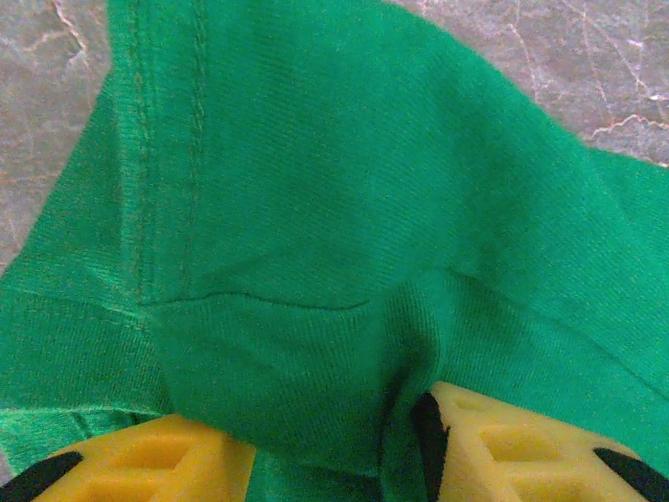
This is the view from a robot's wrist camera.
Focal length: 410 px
how far apart the surface at column 567, row 306 and the surface at column 67, row 238
Reply in plain English.
~10.5 centimeters

Can you tell how far the surface at column 567, row 306 is from the camera? Reply in plain English.
The depth is 9.2 centimeters.

Say the depth of the surface at column 631, row 398. Reply in plain English.
Roughly 10.1 centimeters from the viewpoint.

